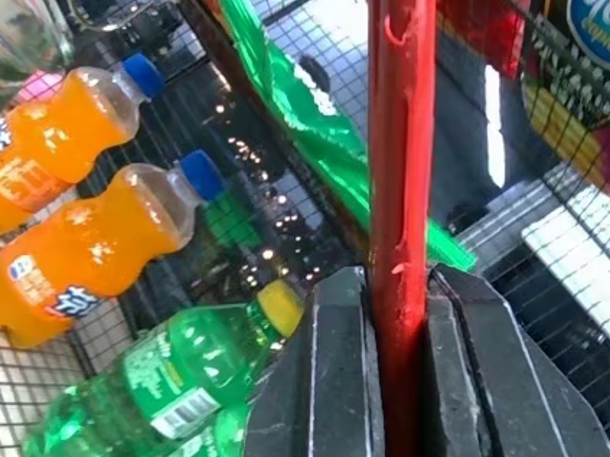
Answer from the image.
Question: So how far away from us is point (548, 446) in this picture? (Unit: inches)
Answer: 2.3 inches

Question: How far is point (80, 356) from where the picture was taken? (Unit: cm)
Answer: 40.6 centimetres

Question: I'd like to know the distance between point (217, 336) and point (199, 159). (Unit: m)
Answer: 0.108 metres

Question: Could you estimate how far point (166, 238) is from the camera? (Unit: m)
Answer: 0.341 metres

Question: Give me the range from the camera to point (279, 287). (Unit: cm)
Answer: 30.5 centimetres

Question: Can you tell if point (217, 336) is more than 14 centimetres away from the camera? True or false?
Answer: True

